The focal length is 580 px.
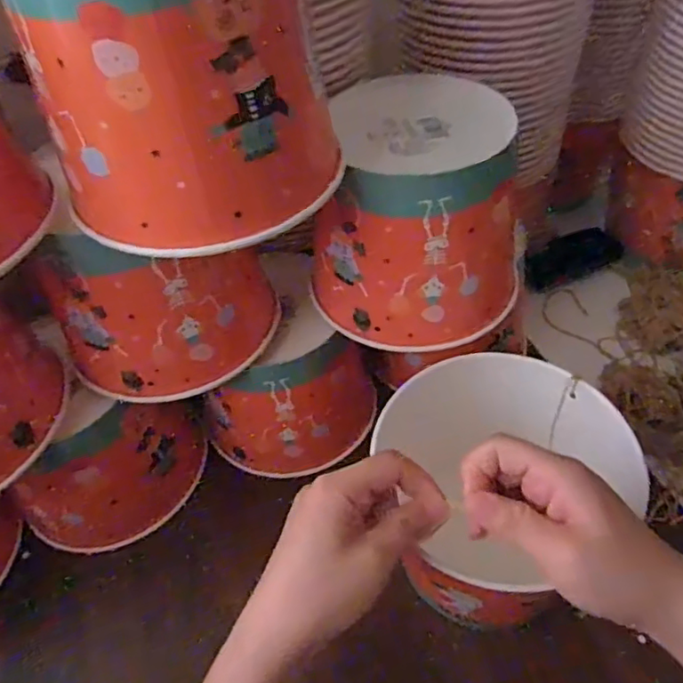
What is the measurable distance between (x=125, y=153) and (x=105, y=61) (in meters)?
0.040

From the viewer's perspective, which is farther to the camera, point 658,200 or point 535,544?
point 658,200

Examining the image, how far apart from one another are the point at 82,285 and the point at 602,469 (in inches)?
13.40

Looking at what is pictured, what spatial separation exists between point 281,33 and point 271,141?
4.7cm

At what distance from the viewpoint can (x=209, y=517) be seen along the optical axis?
0.535 m

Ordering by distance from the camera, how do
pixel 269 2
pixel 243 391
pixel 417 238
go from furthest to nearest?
pixel 243 391 > pixel 417 238 > pixel 269 2

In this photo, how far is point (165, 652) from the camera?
0.483 meters

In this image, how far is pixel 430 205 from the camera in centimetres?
34.5

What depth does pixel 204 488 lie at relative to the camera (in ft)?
1.760

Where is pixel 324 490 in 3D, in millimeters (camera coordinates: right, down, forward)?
(-8, 72, 284)

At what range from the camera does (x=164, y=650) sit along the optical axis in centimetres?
48.3

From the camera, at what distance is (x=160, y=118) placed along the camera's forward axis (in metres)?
0.254

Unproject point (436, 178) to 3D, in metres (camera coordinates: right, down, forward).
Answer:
(0.055, -0.095, 0.341)

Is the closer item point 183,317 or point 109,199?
point 109,199

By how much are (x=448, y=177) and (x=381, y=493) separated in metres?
0.184

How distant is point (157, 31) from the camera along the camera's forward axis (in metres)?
0.232

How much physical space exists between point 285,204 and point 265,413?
21.1 cm

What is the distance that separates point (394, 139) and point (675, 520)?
381 mm

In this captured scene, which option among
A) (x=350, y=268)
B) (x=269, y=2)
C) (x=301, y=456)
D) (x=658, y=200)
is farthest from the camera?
(x=658, y=200)

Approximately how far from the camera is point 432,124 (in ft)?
1.261

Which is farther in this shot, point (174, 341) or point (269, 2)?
point (174, 341)

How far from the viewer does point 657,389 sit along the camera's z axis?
0.519 m

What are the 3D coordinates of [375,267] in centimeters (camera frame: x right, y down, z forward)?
(2.3, -4.9, 38.4)
